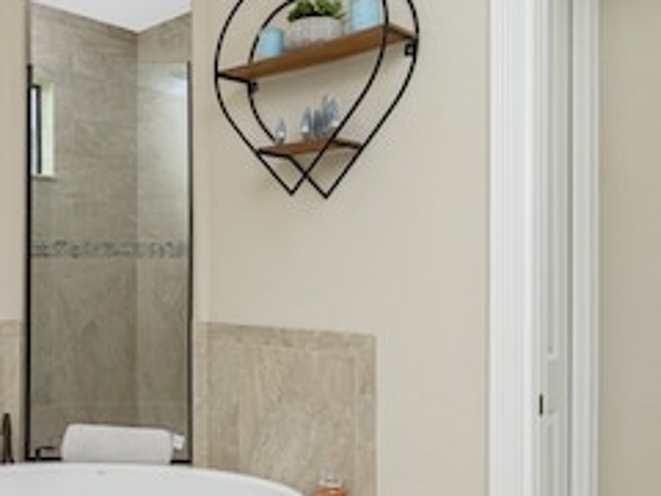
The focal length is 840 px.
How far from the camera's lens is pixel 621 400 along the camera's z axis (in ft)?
10.0

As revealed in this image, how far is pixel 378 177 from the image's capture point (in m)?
2.53

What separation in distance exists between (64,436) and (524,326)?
1.74 m

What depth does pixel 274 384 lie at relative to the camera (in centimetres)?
279

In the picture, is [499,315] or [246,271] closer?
[499,315]

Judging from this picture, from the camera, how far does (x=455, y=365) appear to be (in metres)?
2.35

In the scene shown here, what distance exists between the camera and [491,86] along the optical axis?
7.48 feet

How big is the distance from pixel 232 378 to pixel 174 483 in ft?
1.36

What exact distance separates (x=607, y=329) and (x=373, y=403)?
1.01 m

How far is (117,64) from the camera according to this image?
3.16 meters

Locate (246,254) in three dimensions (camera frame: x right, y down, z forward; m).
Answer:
(-0.30, 0.03, 2.89)

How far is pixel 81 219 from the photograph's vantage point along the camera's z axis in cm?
311

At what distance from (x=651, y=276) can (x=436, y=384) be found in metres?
1.02

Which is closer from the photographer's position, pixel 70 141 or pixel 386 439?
pixel 386 439

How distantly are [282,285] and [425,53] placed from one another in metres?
0.86

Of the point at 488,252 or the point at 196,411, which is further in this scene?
the point at 196,411

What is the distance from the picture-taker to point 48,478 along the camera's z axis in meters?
2.79

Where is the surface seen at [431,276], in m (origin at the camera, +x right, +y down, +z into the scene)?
(0.27, 0.08, 2.41)

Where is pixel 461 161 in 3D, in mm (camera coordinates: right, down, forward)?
(337, -231, 2356)

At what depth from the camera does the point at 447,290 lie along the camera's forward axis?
2.37 meters

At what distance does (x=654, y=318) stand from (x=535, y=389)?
3.13 ft
